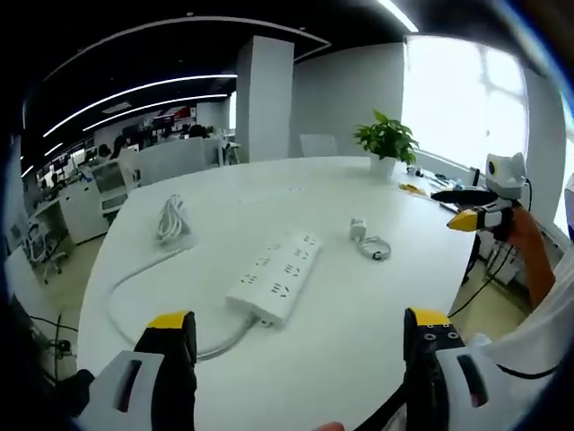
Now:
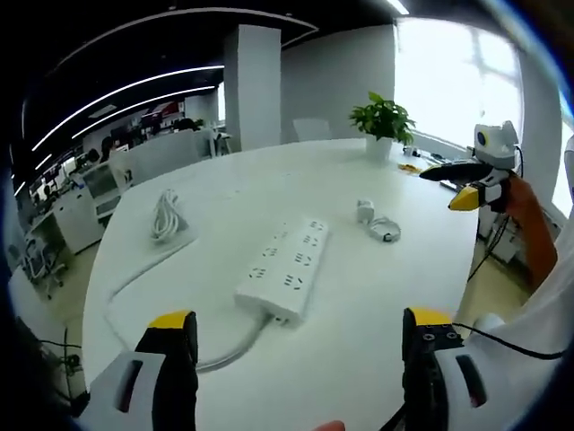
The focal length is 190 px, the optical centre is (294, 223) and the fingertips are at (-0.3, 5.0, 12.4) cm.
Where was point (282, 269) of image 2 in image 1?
[272, 278]
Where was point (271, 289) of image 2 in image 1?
[259, 295]
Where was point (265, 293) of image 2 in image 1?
[254, 297]
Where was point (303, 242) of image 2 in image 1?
[294, 255]
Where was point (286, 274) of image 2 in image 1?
[275, 282]
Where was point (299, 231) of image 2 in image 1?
[291, 244]
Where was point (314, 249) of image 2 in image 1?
[304, 261]
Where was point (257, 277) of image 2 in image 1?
[249, 282]
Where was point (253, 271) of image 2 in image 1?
[245, 277]
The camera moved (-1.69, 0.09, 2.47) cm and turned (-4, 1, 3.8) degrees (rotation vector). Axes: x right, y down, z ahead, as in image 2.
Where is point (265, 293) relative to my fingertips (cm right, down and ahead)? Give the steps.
In image 1: (254, 297)
Lens distortion: small
With the camera's turn undone = (254, 297) rotated by (4, -1, -3.8) degrees = (256, 285)
Parallax in x = 256 - 265 = -9 px, too small to triangulate
Depth by eye ≈ 21.7 cm
Right of the camera ≈ -3.5 cm
Down from the camera ≈ 8.3 cm
Offset = (right, down, depth) - fingertips = (-3.5, 8.3, 21.7) - (-0.3, 5.0, 12.4) = (-3.2, 3.3, 9.3) cm
If I closed now, would that point be between the fingertips? no
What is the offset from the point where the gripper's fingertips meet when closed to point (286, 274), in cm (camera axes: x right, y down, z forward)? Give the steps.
In image 1: (275, 282)
Lens distortion: small
With the camera's turn undone = (275, 282) rotated by (4, -1, -3.8) degrees = (275, 269)
Parallax in x = 275 - 286 = -11 px
Pixels from centre = 275 - 294 = -19 px
Depth = (focal length × move right - pixels from centre × move ahead) / parallax = (190 × (-1.69) - (-19) × 2.47) / (-11) = (-321.1 - (-46.93)) / (-11) = -274.17 / (-11) = 24.9 cm
Right of the camera = (x - centre x) × depth / focal length = (286 - 294) × 24.9 / 190 = -1.0 cm
Down from the camera = (y - centre y) × depth / focal length = (274 - 223) × 24.9 / 190 = 6.7 cm
Offset = (right, down, depth) - fingertips = (-1.0, 6.7, 24.9) - (-0.3, 5.0, 12.4) = (-0.7, 1.7, 12.5) cm
If I closed now, would that point be between the fingertips? no
